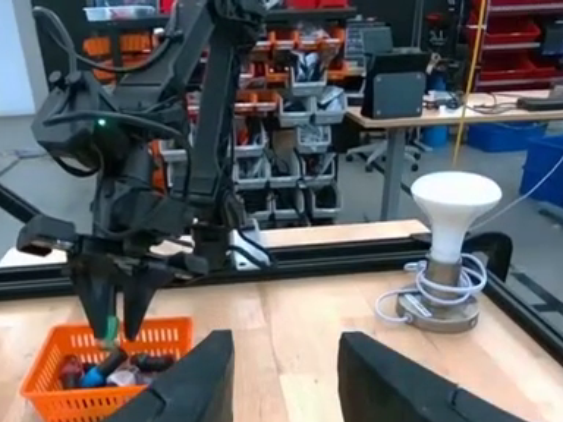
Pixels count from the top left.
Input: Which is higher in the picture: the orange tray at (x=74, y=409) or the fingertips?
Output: the fingertips
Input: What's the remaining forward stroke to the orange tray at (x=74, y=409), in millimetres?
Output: 258 mm
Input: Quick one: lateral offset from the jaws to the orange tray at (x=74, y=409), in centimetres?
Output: left: 15.9 cm
